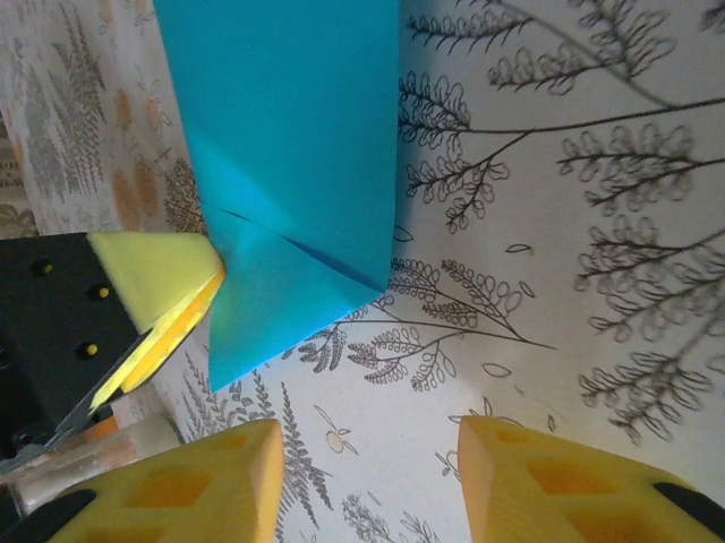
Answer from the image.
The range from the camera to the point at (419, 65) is 9.0 centimetres.
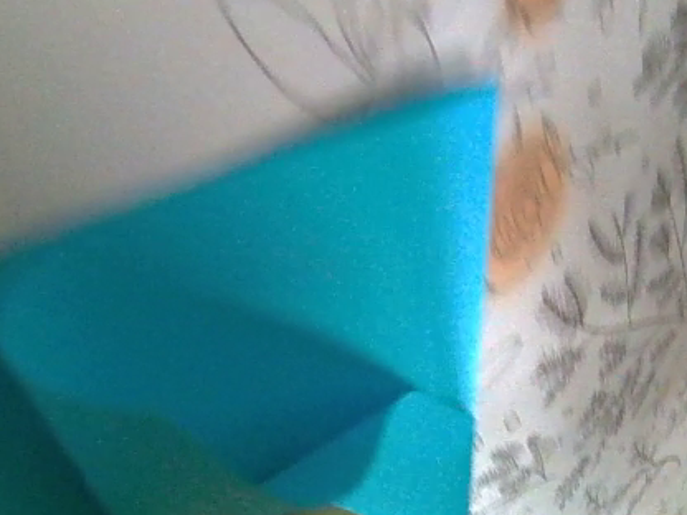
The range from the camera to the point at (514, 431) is 14.2 centimetres.
